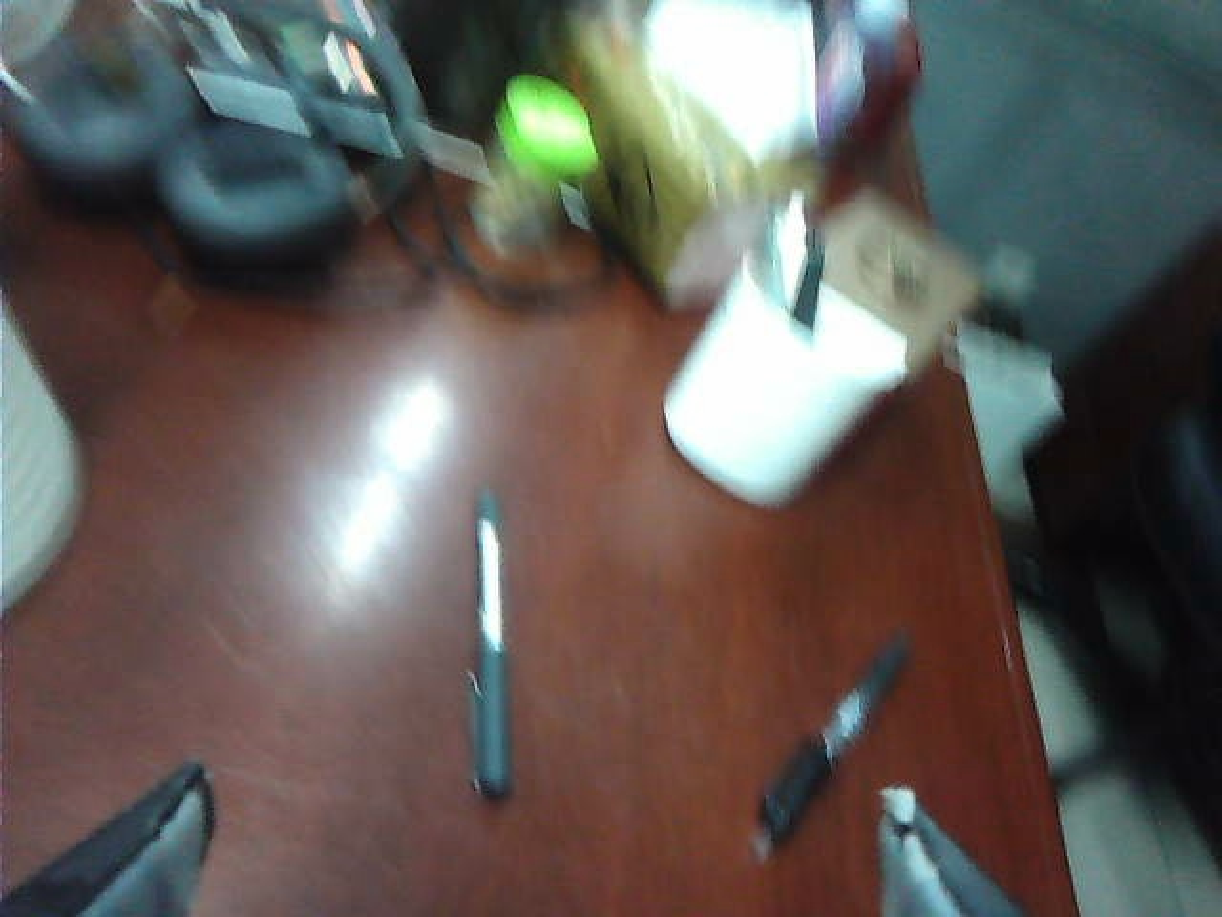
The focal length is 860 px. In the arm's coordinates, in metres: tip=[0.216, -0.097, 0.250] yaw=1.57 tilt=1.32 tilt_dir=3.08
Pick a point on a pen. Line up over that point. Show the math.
Pen: pixel (489, 686)
Where the gripper would land: below the picture
Gap right in the picture ≈ 0.007 m
Gap up in the picture ≈ 0.136 m
Picture right, in the arm's axes = (cos(yaw), sin(yaw)) = (cos(1.57), sin(1.57)) = (0.001, 1.000)
Picture up, in the arm's axes = (-sin(yaw), cos(yaw)) = (-1.000, 0.001)
Move = gap right × picture right + gap up × picture up = 0.007 × (0.001, 1.000) + 0.136 × (-1.000, 0.001) = (-0.136, 0.007) m
Target = tip + move = (0.216, -0.097) + (-0.136, 0.007) = (0.080, -0.090) m
Length of the move = √((-0.136)² + 0.007²) = 0.136 m
Lined up before moving (within 0.02 m)? 0.136 ≥ 0.02, so no
